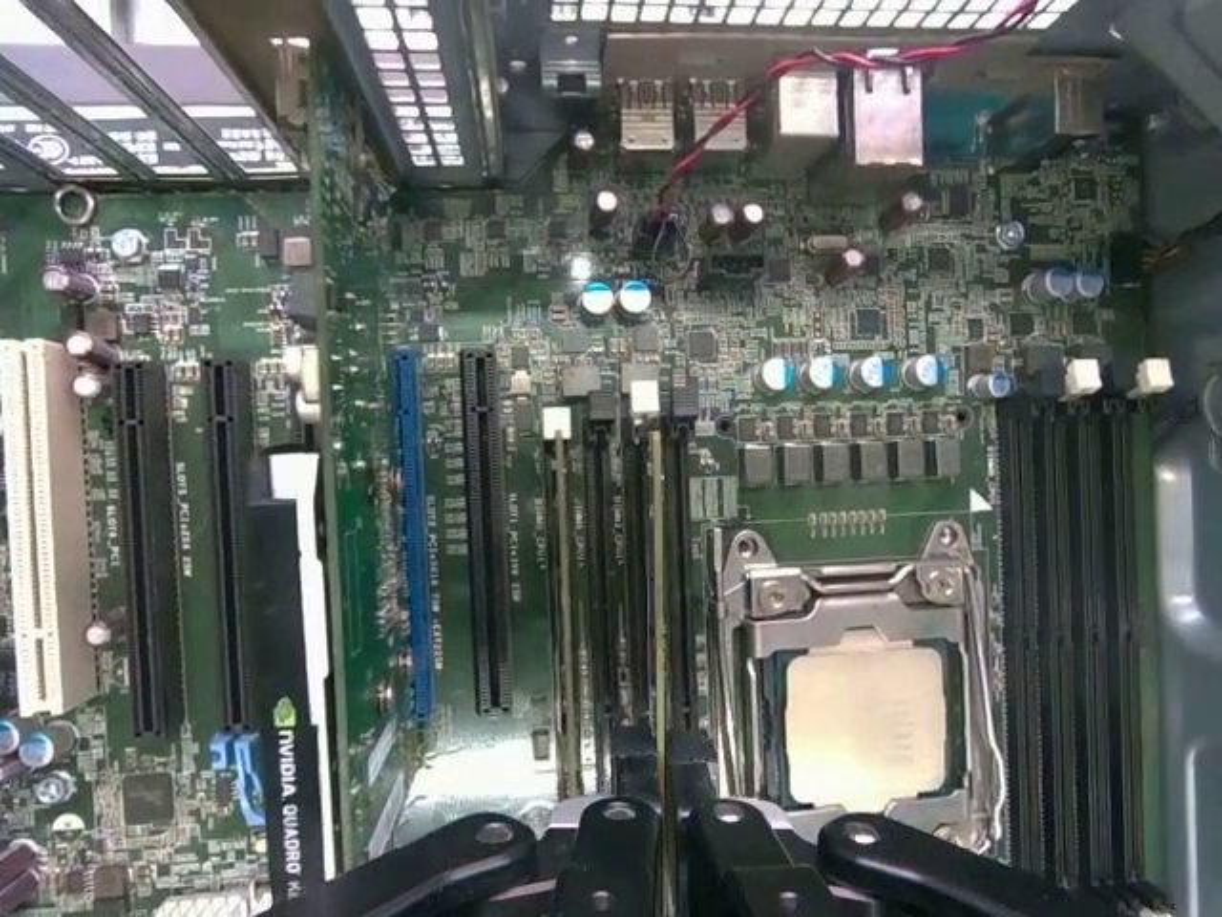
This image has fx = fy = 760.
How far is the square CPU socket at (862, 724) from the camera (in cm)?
20.8
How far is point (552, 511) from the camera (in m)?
0.194
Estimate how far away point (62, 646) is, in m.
0.170
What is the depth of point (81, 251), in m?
0.183
